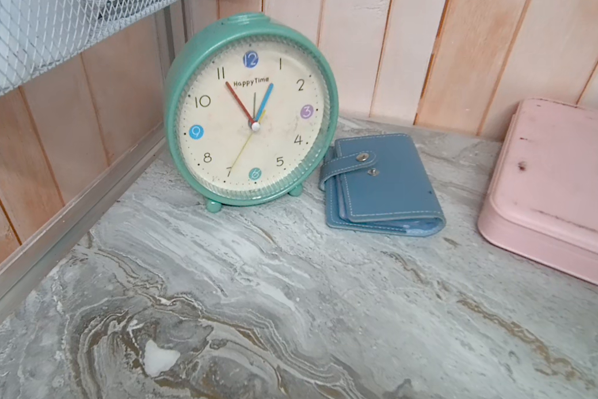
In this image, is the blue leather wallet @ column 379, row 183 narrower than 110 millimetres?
Yes
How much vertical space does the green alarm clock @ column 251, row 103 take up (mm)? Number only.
125
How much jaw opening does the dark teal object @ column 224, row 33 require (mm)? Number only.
120
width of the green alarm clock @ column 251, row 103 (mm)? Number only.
120
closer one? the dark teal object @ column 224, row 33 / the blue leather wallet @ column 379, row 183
dark teal object
